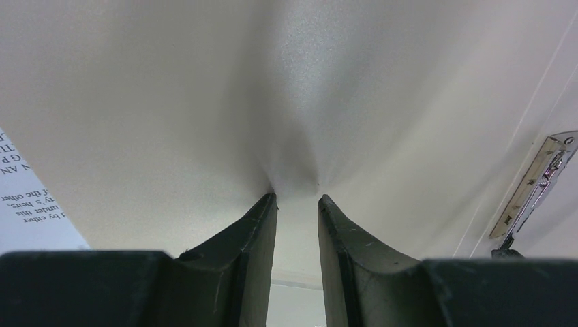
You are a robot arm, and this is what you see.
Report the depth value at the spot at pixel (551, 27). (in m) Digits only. 0.137
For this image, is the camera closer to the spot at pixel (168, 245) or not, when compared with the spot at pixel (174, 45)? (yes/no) No.
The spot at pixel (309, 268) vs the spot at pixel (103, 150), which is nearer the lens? spot at pixel (103, 150)
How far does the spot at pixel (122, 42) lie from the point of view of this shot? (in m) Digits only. 0.086
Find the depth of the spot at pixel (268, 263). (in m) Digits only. 0.114
